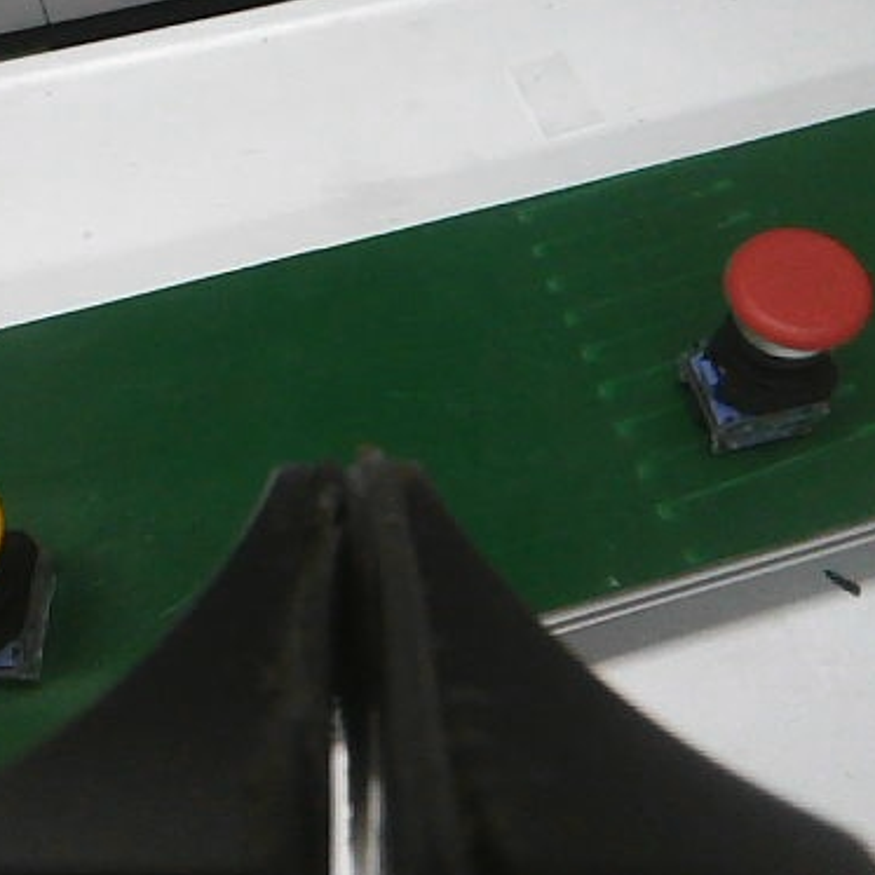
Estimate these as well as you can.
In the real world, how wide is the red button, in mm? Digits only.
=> 39
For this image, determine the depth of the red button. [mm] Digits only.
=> 317
